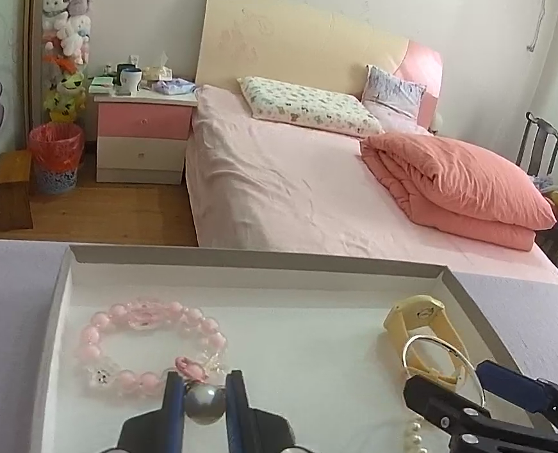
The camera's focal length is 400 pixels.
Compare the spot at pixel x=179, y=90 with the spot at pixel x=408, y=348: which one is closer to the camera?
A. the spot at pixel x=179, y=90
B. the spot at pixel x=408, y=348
B
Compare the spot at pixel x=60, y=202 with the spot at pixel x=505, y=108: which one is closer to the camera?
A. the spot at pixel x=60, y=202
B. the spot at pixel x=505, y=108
A
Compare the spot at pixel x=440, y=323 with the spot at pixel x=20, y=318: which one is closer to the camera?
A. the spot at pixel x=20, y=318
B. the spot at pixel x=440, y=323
A
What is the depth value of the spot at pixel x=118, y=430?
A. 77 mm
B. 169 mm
B
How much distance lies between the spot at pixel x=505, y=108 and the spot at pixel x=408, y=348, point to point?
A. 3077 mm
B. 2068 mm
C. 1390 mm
A
